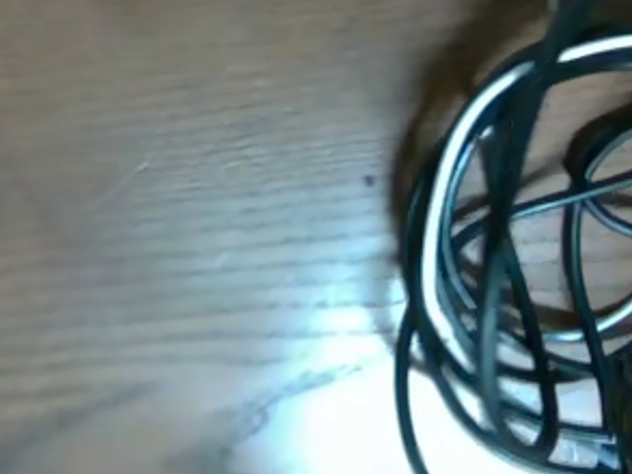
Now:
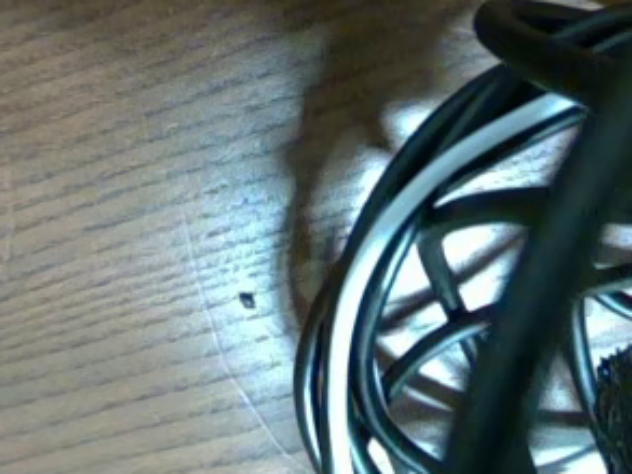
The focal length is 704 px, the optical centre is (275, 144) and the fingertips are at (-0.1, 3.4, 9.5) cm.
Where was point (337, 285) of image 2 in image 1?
[433, 160]
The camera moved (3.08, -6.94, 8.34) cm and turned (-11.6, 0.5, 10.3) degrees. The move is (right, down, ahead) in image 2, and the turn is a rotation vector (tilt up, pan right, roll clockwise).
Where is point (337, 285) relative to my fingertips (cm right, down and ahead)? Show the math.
In image 1: (433, 160)
Lens distortion: small
Corrected for the turn = (433, 160) rotated by (11.6, -0.5, -10.3) degrees = (417, -12)
Parallax in y = -12 − 285 = -297 px
Pixels from centre = -12 − 144 = -156 px
Depth = (focal length × move down − pixels from centre × move ahead) / parallax = (704 × (-6.94) − (-156) × 8.34) / (-297) = (-4885.76 − (-1301.04)) / (-297) = -3584.72 / (-297) = 12.1 cm
Right of the camera = (x − centre x) × depth / focal length = (337 − 275) × 12.1 / 704 = 1.1 cm
Down from the camera = (y − centre y) × depth / focal length = (285 − 144) × 12.1 / 704 = 2.4 cm
From the fingertips = (right, down, depth) − fingertips = (1.1, 2.4, 12.1) − (-0.1, 3.4, 9.5) = (1.2, -1.0, 2.6) cm
Between the fingers? no
